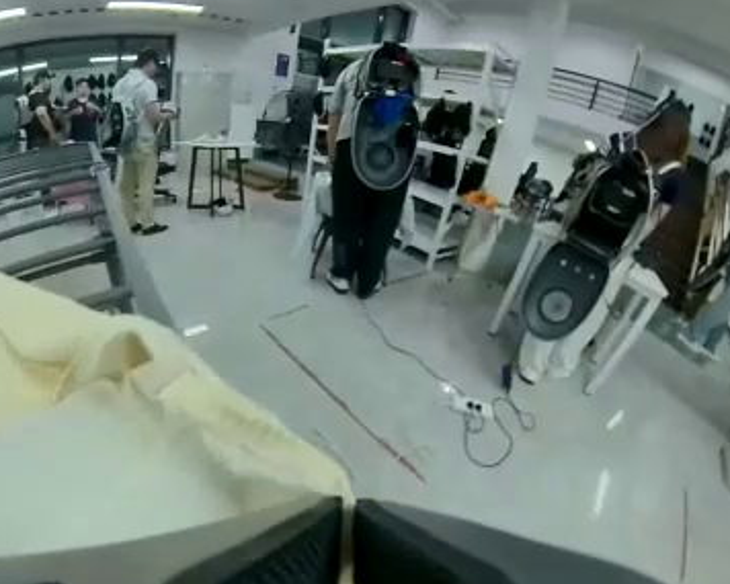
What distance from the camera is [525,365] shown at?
157.8 cm

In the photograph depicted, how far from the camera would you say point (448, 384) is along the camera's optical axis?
57.67 inches

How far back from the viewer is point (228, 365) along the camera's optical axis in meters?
1.304

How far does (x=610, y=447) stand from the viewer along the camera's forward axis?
1239 millimetres

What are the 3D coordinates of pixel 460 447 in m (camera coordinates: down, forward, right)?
(0.626, 1.128, 0.397)

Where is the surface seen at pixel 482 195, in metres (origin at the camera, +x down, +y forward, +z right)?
(-0.811, 2.475, 0.962)

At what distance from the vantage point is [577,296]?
49.08 inches

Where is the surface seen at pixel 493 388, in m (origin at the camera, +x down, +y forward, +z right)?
(0.489, 1.500, 0.678)

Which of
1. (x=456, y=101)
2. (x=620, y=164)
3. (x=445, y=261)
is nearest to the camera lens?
(x=620, y=164)

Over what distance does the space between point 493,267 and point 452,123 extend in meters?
1.446

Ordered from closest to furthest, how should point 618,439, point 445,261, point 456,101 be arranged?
1. point 618,439
2. point 456,101
3. point 445,261

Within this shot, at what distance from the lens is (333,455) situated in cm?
100.1

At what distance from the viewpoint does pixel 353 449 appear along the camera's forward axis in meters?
1.037

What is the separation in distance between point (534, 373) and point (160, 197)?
14.533ft

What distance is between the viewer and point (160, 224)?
2780mm

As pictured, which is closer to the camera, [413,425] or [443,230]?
[413,425]

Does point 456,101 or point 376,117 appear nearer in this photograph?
point 376,117

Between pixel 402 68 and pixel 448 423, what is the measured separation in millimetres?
1698

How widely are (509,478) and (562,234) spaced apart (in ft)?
3.518

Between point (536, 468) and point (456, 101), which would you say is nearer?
point (536, 468)

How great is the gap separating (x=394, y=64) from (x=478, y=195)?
1370mm

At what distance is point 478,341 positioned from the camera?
1880mm

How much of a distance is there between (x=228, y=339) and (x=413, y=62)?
167.4 centimetres
